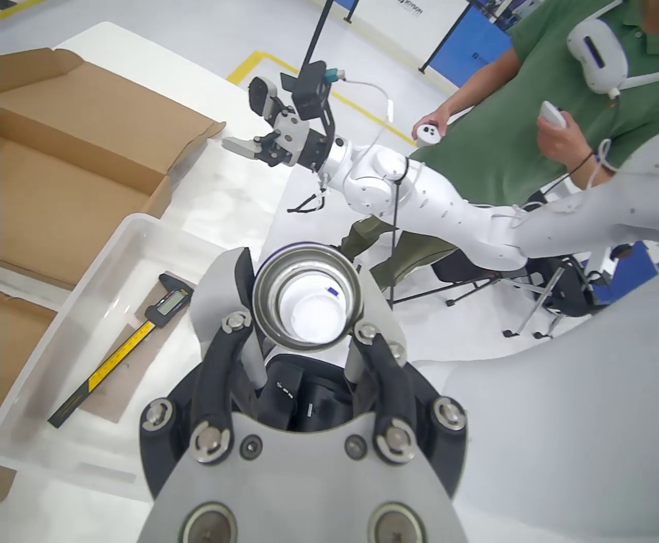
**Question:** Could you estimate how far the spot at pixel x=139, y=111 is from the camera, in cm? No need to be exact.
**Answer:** 47 centimeters

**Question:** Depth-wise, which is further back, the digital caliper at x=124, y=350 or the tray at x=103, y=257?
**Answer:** the digital caliper

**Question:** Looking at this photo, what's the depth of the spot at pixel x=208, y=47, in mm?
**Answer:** 2030 millimeters

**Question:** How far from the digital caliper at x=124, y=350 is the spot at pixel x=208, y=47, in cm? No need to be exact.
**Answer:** 278 centimeters

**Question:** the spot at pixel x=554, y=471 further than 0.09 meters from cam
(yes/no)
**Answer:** yes

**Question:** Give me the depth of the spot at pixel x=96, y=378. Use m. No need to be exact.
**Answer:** 0.30 meters

